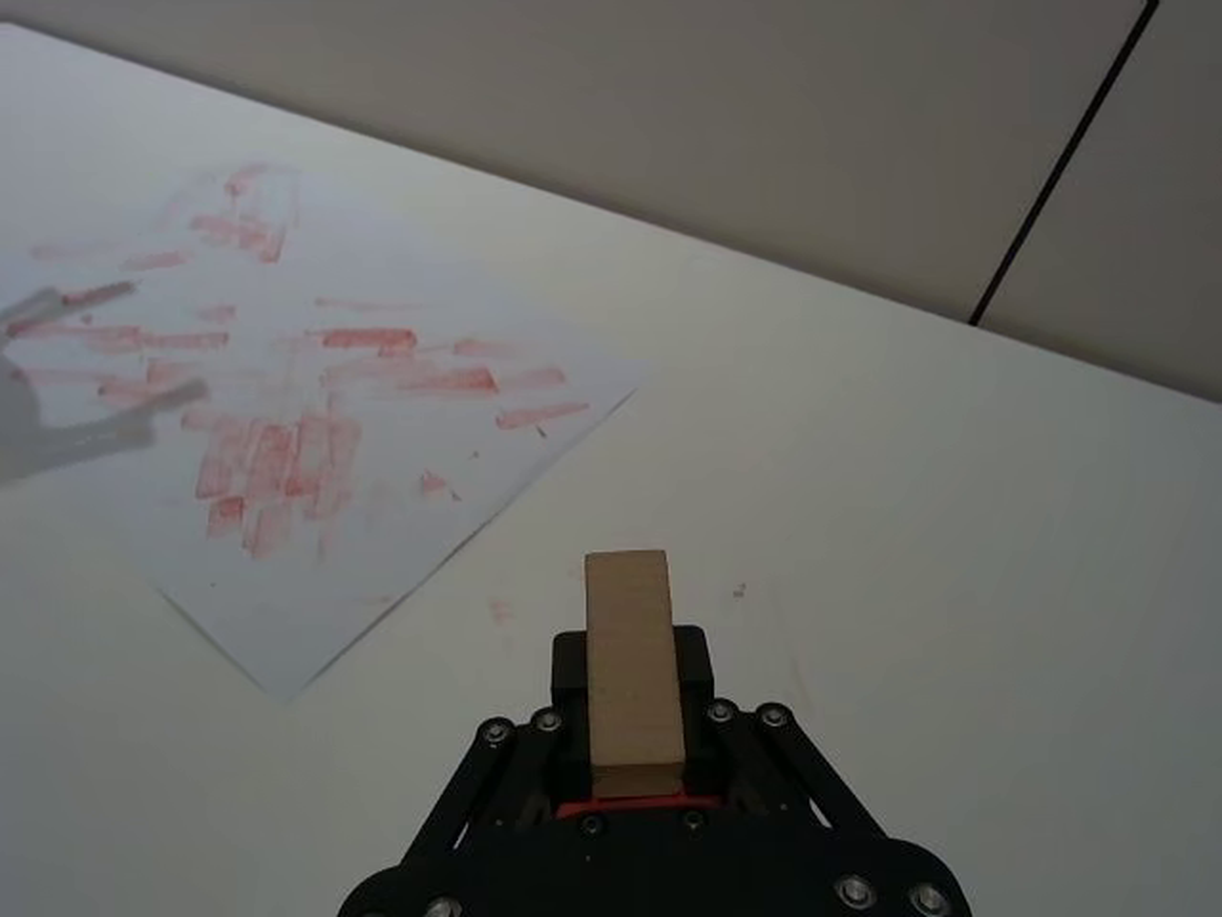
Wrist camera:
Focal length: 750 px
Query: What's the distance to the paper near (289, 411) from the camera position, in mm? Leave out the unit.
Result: 325
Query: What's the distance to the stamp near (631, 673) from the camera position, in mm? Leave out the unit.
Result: 149
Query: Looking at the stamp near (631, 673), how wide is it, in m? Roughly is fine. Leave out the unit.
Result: 0.02
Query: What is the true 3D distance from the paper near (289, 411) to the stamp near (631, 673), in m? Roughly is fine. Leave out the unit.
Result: 0.24
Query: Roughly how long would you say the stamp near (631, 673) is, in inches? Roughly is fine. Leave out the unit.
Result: 2
